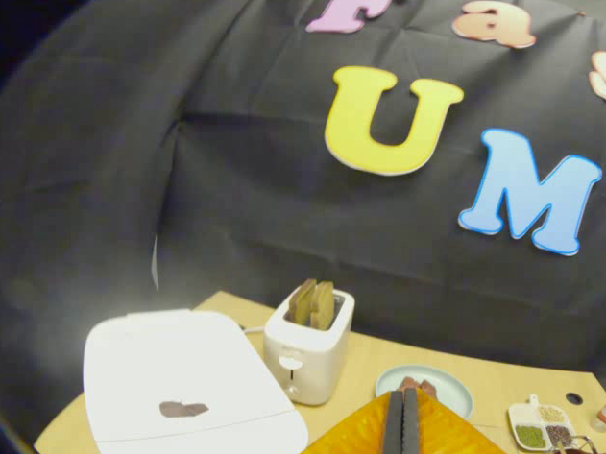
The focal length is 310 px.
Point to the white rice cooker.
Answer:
[185,404]

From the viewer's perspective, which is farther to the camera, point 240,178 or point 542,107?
point 240,178

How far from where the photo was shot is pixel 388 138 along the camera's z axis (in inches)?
30.52

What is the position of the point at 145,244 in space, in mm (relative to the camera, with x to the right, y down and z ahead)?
(-556, 48, 968)

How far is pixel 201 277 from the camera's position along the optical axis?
102.8 centimetres

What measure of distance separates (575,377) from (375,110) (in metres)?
1.103

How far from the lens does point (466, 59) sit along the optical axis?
637mm

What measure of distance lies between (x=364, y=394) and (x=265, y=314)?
0.420 m

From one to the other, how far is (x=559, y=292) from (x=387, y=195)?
0.582m

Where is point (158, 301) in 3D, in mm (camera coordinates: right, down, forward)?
(-579, 295, 1070)

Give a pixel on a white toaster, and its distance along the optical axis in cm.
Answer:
(308, 346), 49.2 cm

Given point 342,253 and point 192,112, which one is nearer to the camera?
point 342,253

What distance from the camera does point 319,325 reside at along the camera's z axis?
1.846ft

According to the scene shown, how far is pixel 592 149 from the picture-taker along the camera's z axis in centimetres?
50.4

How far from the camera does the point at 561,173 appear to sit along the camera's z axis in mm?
557

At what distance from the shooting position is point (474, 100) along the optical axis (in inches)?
25.52

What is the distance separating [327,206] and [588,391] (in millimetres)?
997

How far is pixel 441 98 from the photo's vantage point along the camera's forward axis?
2.233ft
